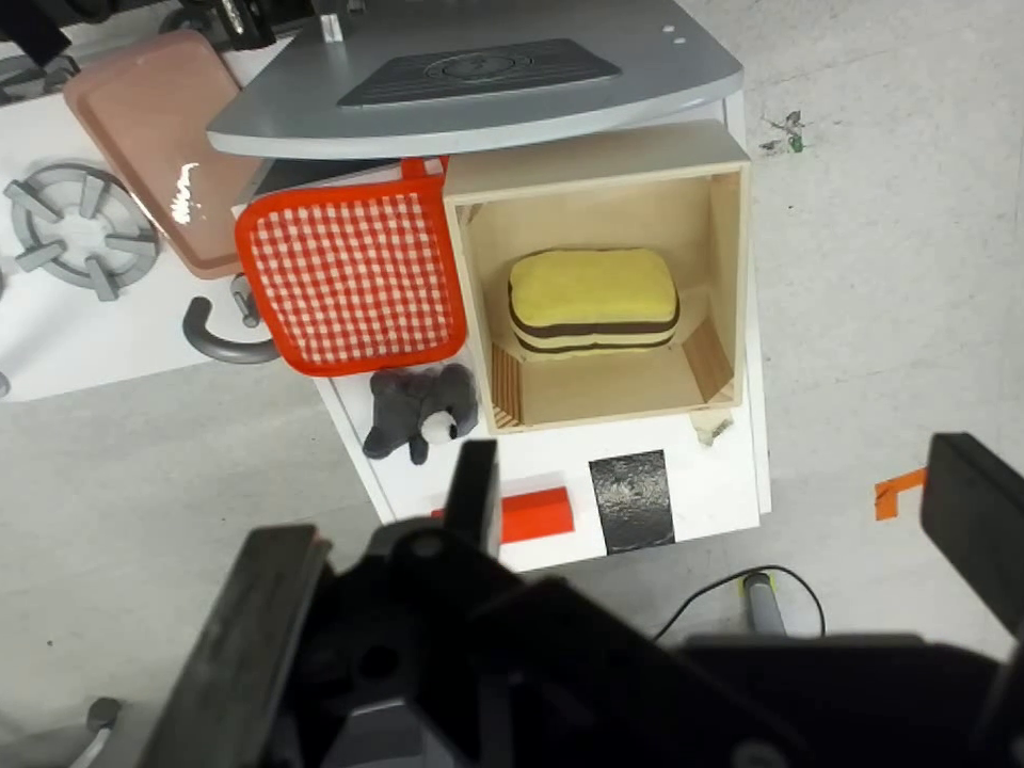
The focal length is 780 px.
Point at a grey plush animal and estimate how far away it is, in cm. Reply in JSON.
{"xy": [419, 408], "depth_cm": 43.5}
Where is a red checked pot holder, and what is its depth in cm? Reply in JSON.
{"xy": [358, 272], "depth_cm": 40.7}
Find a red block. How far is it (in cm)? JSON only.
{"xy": [537, 513], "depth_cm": 50.8}
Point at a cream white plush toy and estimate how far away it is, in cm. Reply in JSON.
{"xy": [591, 290], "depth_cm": 38.2}
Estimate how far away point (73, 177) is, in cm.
73.3
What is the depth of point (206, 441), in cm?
148.9
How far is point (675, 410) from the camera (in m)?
0.403
